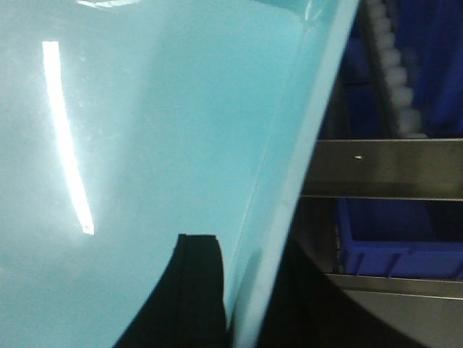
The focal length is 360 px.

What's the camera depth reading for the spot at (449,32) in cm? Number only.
29.7

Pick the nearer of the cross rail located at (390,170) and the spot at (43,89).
spot at (43,89)

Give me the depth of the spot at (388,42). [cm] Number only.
46.2

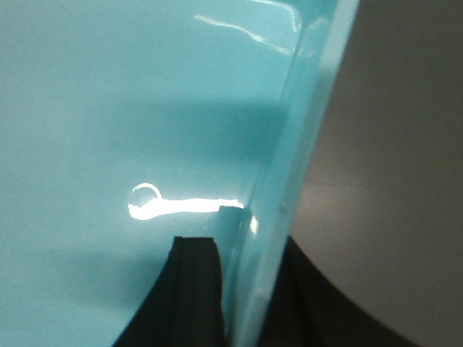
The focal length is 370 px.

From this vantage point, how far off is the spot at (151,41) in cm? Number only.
16.1

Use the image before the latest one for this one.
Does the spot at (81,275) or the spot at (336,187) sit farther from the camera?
spot at (336,187)

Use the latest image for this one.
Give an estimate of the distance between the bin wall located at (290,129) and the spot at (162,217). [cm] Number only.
6.8

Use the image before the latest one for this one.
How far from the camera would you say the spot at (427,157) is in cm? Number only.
33.6

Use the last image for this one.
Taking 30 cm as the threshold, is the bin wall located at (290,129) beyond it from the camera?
No

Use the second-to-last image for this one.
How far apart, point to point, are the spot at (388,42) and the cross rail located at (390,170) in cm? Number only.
19.8

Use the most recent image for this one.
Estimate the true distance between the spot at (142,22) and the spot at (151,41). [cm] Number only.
1.0

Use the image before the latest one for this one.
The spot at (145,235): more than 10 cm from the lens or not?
Yes

